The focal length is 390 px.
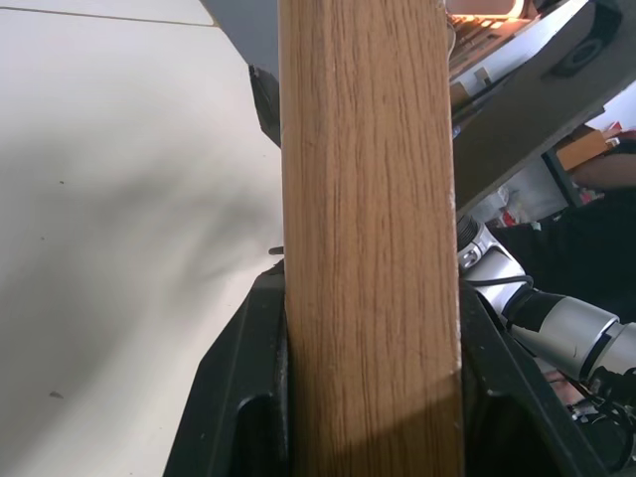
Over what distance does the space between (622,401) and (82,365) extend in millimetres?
372

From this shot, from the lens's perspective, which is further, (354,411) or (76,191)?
(76,191)

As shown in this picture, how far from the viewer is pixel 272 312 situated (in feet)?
0.237

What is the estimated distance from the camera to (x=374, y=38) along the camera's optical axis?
0.071 m

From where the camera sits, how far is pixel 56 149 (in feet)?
0.801

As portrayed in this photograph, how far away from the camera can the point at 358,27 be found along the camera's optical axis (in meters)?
0.071

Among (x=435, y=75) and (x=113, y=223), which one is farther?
(x=113, y=223)

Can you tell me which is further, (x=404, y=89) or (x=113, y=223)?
(x=113, y=223)

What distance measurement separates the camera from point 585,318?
327 mm

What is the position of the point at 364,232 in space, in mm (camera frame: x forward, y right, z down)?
(66, 8, -1)

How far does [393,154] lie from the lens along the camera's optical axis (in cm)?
6.9

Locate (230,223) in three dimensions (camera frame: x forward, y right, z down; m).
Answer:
(0.356, -0.080, -0.015)

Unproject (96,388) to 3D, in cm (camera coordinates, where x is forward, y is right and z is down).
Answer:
(19.9, -11.4, 7.6)

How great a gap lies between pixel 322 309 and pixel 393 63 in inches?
1.81

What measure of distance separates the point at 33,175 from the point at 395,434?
25.1 centimetres

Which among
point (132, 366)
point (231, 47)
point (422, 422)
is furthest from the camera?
point (231, 47)

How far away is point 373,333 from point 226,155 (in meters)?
0.368

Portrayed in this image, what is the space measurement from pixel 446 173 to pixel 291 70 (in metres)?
0.035

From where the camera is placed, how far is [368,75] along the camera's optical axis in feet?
0.231

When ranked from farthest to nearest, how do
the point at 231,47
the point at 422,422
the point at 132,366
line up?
the point at 231,47
the point at 132,366
the point at 422,422

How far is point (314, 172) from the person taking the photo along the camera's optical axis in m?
0.069

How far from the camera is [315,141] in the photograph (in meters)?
0.070
